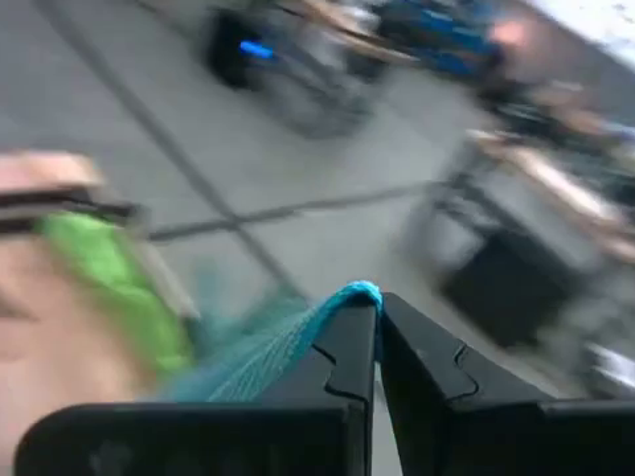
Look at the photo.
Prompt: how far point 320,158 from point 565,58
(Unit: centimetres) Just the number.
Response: 279.5

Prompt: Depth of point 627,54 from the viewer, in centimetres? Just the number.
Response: 380.7

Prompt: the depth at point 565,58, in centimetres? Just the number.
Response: 411.3

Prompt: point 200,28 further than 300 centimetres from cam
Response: Yes.

